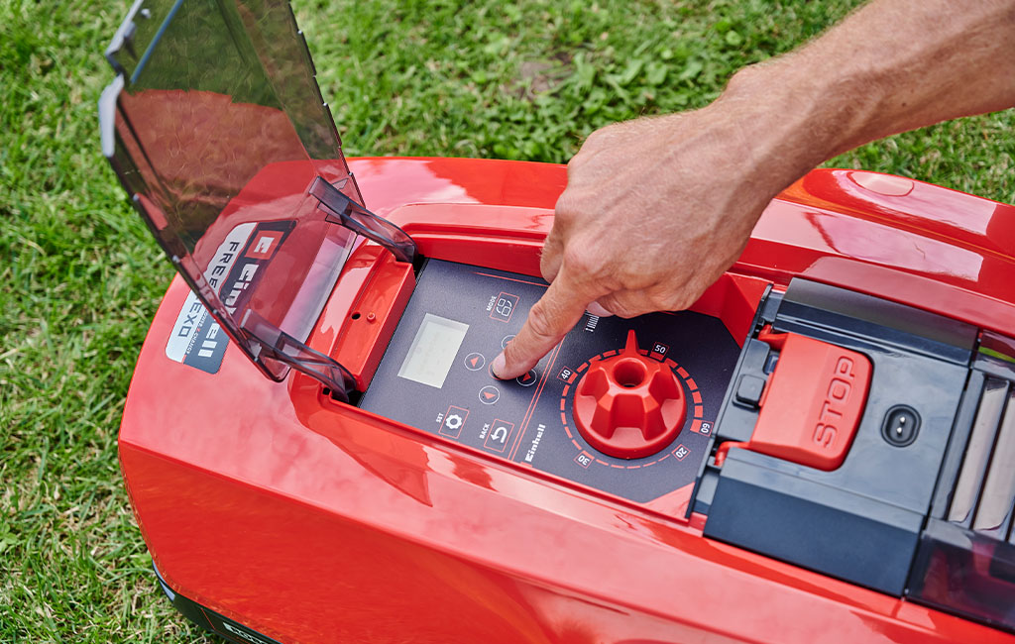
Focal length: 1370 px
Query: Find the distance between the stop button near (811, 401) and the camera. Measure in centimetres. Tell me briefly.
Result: The depth of the stop button near (811, 401) is 73.6 centimetres.
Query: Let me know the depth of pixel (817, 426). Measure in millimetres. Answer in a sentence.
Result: From the viewpoint of this photo, pixel (817, 426) is 729 millimetres away.
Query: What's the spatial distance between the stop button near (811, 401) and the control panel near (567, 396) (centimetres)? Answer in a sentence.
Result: The vector from the stop button near (811, 401) to the control panel near (567, 396) has a length of 14.1 centimetres.
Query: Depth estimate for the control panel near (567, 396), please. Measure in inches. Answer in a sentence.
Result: Relative to the camera, the control panel near (567, 396) sits at a depth of 31.3 inches.
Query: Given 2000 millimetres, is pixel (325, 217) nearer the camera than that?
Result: Yes
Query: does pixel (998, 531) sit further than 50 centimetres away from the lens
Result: Yes
